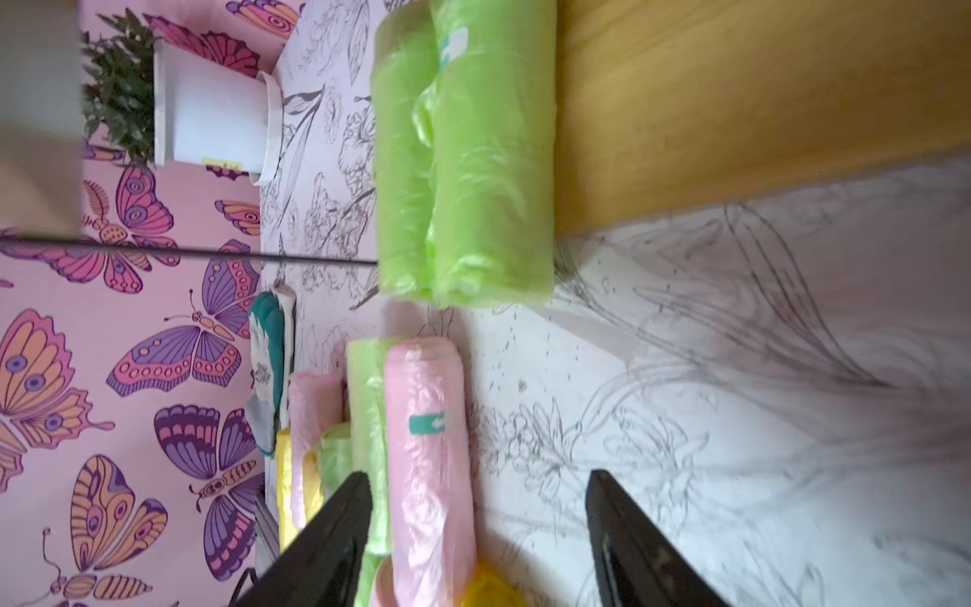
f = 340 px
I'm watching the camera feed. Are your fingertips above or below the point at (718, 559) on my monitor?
above
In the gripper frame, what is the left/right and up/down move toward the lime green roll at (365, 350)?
8 cm to the left, 5 cm down
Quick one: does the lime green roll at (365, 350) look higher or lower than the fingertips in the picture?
higher
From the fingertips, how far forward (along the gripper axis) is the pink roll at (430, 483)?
6 cm
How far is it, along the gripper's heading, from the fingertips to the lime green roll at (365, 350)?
13 cm
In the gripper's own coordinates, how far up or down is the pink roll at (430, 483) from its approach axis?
8 cm down
